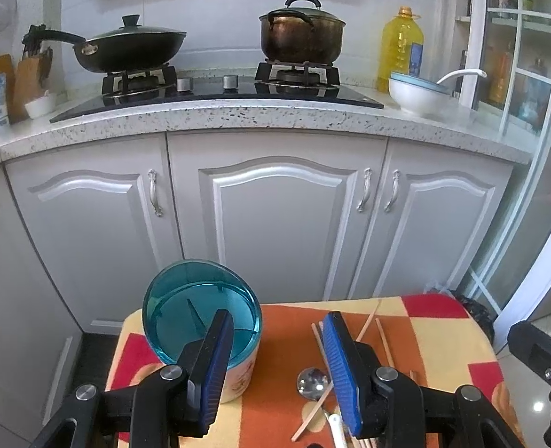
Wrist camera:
the metal spoon at (313,383) vs the point at (366,71) nearer	metal spoon at (313,383)
distance the metal spoon at (313,383) to the holder at (201,315) (centimetres)	16
farther of the point at (99,404) and the holder at (201,315)	holder at (201,315)
